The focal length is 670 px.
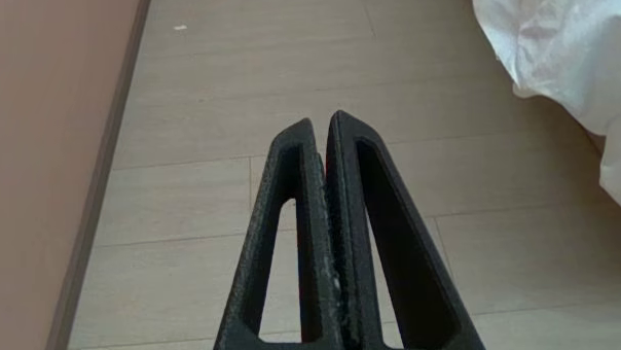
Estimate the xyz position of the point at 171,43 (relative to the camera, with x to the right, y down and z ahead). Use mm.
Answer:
(-334, -316, 1574)

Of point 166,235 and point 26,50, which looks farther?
point 166,235

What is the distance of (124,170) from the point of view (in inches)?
48.38

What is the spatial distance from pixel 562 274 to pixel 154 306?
0.600 meters

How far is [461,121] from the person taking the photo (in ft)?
4.151

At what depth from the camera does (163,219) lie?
3.682 ft

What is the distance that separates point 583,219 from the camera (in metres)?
1.061

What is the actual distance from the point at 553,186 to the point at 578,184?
0.132 feet

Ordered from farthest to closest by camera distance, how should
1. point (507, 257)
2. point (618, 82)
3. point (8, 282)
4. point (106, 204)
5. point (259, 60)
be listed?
point (259, 60)
point (106, 204)
point (507, 257)
point (8, 282)
point (618, 82)

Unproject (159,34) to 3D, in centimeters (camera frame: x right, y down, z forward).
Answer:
(-36.8, -34.5, 160.4)

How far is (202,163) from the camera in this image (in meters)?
1.229

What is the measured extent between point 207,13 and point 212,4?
0.050m

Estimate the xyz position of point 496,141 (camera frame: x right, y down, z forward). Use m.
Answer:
(0.334, -0.060, 1.217)

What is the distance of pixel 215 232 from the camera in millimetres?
1093

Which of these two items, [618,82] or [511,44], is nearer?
[618,82]

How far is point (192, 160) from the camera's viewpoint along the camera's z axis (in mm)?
1236

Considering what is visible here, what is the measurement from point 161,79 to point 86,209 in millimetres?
453

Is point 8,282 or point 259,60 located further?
point 259,60

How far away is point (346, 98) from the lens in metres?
1.342

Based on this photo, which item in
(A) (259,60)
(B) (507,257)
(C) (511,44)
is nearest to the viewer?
(C) (511,44)

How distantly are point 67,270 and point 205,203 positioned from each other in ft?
0.864

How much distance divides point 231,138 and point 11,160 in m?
0.505

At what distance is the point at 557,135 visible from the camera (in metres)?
1.219
